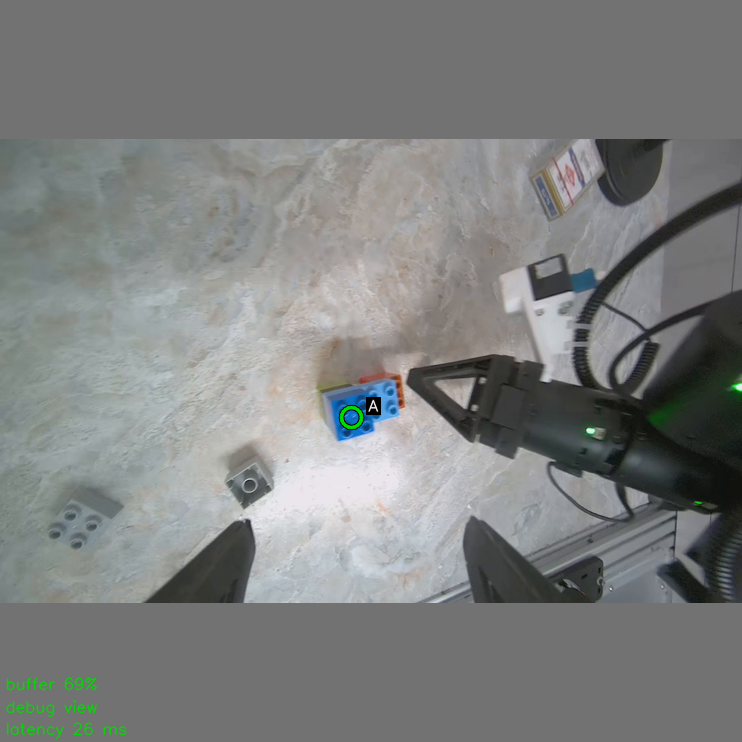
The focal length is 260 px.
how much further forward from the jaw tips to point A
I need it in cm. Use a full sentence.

The forward distance from the fingertips along the approach axis to point A is 12.3 cm.

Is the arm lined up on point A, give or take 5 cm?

yes

